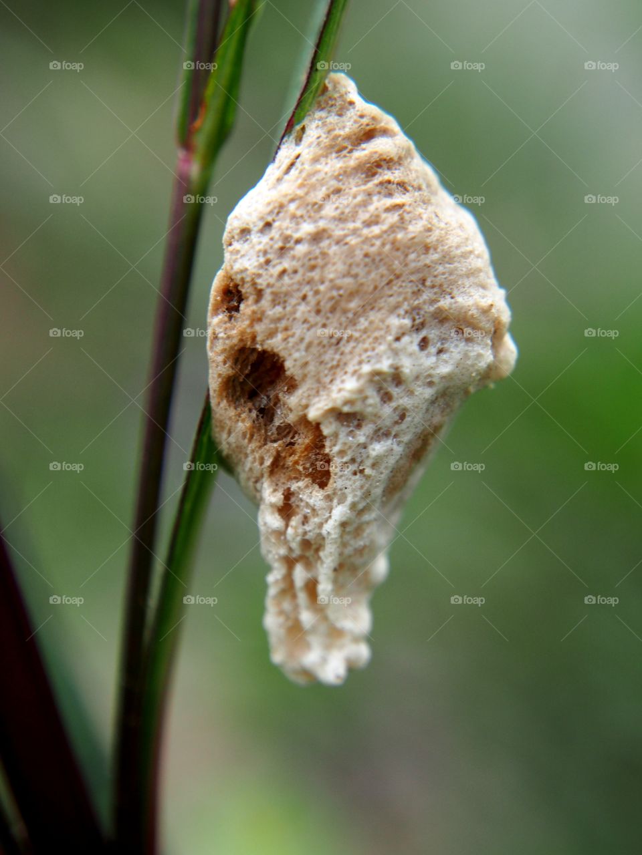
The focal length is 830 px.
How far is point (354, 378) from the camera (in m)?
0.031
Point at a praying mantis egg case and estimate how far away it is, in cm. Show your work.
Position in the image: (345, 361)
Edge pixels: (306, 681), (349, 79)
Size in pixels = √((349 − 306)² + (681 − 79)²) = 604 px
True size ≈ 2.3 cm
Depth = focal length × true size / size in pixels = 830 × 2.3 / 604 = 3.2 cm
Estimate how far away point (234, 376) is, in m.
0.033
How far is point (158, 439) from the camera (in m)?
0.035
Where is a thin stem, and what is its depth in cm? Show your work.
Position in the image: (152, 479)
Edge pixels: (122, 838), (183, 150)
Size in pixels = √((183 − 122)² + (838 − 150)²) = 691 px
True size ≈ 2.9 cm
Depth = focal length × true size / size in pixels = 830 × 2.9 / 691 = 3.5 cm
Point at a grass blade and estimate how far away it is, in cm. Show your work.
Position in the image: (173, 605)
Edge pixels: (152, 848), (207, 400)
Size in pixels = √((207 − 152)² + (848 − 400)²) = 451 px
True size ≈ 2.0 cm
Depth = focal length × true size / size in pixels = 830 × 2.0 / 451 = 3.7 cm
